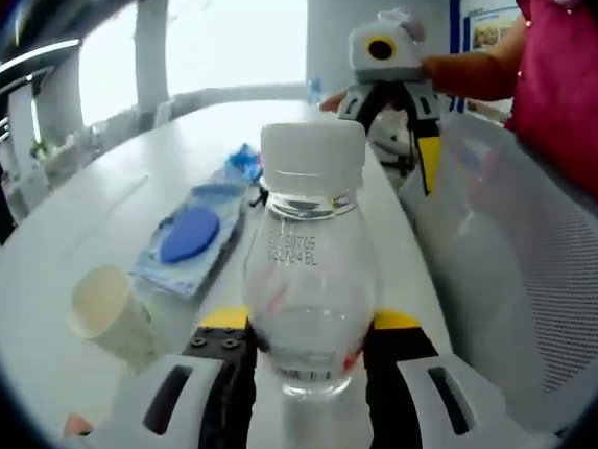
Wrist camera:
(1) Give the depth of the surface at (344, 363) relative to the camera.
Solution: about 3.2 inches
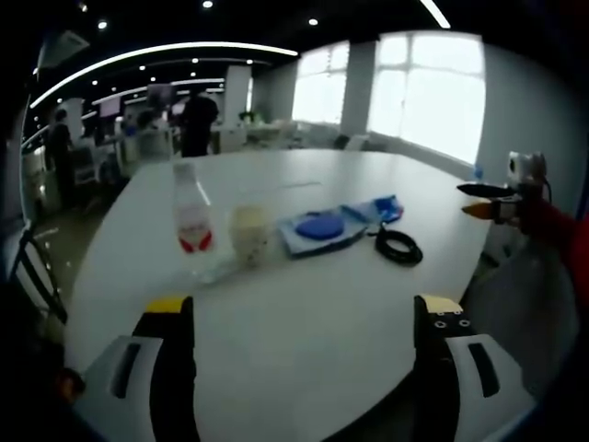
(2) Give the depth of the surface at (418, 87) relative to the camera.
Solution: about 73.9 inches
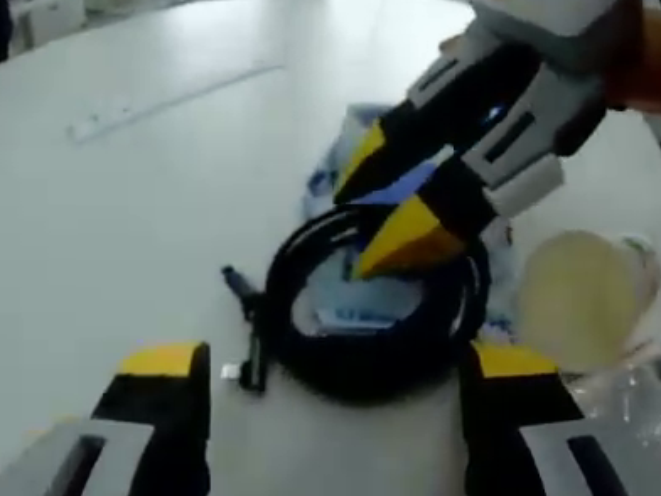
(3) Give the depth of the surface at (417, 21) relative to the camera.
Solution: about 31.0 inches
